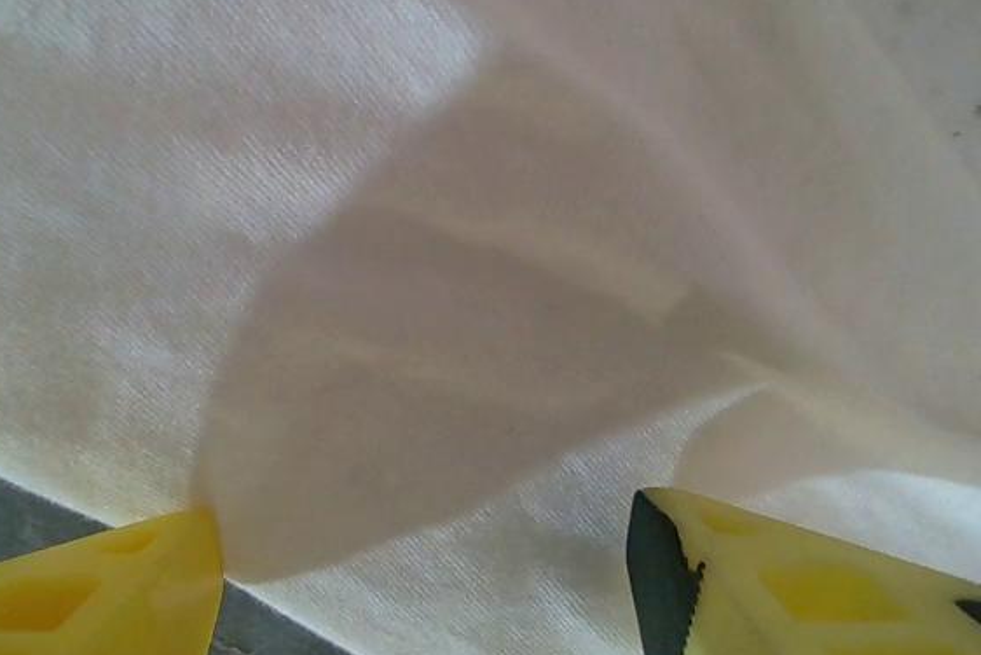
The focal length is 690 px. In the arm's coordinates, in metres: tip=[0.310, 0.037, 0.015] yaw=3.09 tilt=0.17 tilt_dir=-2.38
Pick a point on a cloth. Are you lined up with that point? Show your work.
Cloth: at (405, 208)
Going straight down, the gripper lands at: (418, 501)
Gap right in the picture ≈ 0.000 m
Gap up in the picture ≈ 0.043 m
Picture right, in the arm's axes = (cos(yaw), sin(yaw)) = (cos(3.09), sin(3.09)) = (-0.999, 0.052)
Picture up, in the arm's axes = (-sin(yaw), cos(yaw)) = (-0.052, -0.999)
Move = gap right · picture right + gap up · picture up = 0.000 · (-0.999, 0.052) + 0.043 · (-0.052, -0.999) = (-0.002, -0.043) m
Target = tip + move = (0.310, 0.037) + (-0.002, -0.043) = (0.308, -0.006) m
Distance to move = √((-0.002)² + (-0.043)²) = 0.043 m
Lined up (within 0.02 m)? 0.043 ≥ 0.02, so no
